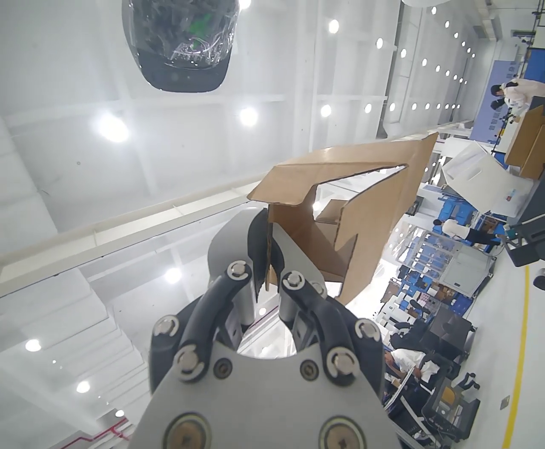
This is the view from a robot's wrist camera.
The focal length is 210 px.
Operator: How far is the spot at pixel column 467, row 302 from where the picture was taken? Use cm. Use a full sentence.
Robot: The spot at pixel column 467, row 302 sits 449 cm from the camera.
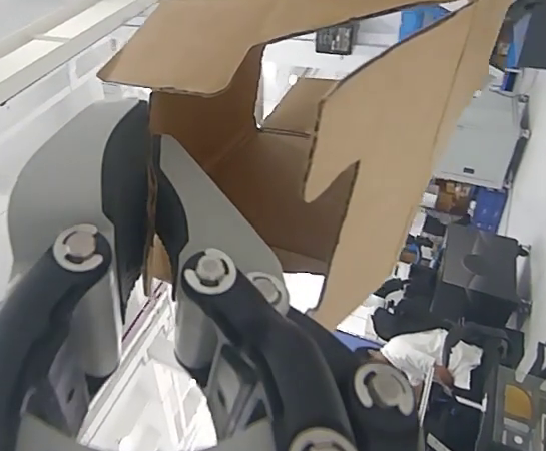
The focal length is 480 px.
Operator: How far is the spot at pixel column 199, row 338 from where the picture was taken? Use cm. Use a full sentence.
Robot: The spot at pixel column 199, row 338 sits 9 cm from the camera.
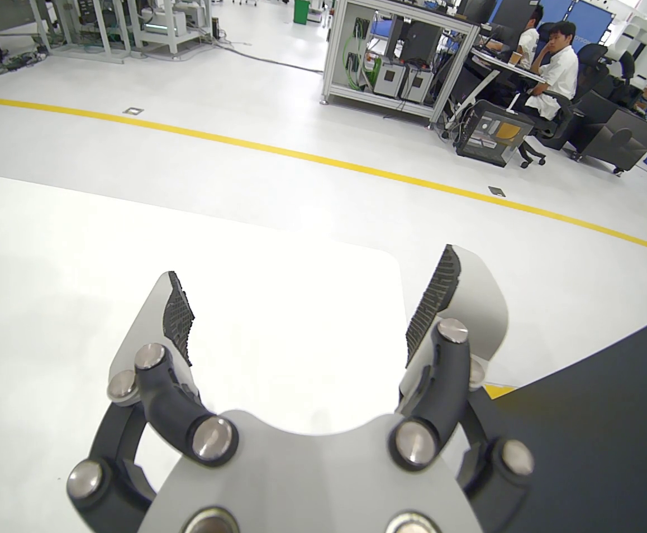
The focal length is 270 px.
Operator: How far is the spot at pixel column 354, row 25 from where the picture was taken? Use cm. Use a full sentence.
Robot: The spot at pixel column 354, row 25 sits 208 cm from the camera.
